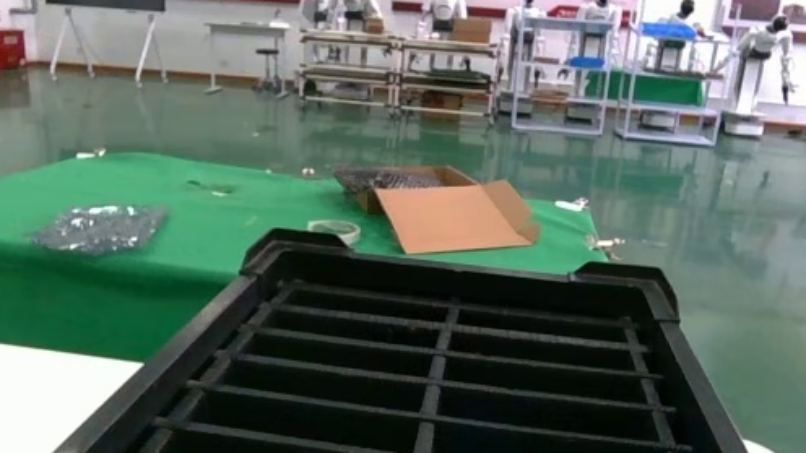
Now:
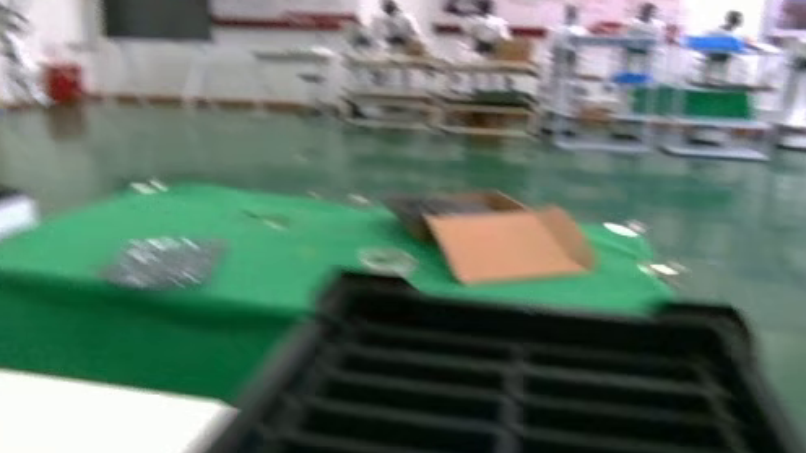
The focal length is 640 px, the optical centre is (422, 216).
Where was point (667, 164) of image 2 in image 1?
[618, 148]
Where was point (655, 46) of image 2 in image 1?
[611, 31]
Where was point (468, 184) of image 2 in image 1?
[422, 162]
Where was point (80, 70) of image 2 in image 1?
[23, 36]
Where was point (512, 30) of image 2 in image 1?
[472, 10]
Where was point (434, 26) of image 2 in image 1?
[394, 4]
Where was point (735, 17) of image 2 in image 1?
[688, 5]
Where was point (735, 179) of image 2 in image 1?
[683, 164]
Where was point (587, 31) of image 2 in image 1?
[545, 14]
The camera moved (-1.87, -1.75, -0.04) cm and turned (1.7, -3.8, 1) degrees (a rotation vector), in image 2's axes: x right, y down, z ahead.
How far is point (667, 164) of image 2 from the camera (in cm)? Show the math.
Same point in image 1: (618, 148)
Lens distortion: small
Corrected for the turn = (618, 148) rotated by (-1.7, 3.8, -1) degrees = (664, 162)
Disparity in x = 664 - 667 = -3 px, too small to triangulate
Estimated depth ~ 578.7 cm
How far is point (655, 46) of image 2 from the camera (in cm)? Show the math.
Same point in image 1: (611, 31)
Lens distortion: small
Corrected for the turn = (611, 31) rotated by (-1.7, 3.8, -1) degrees = (653, 44)
Disparity in x = 653 - 655 = -2 px, too small to triangulate
Estimated depth ~ 604.7 cm
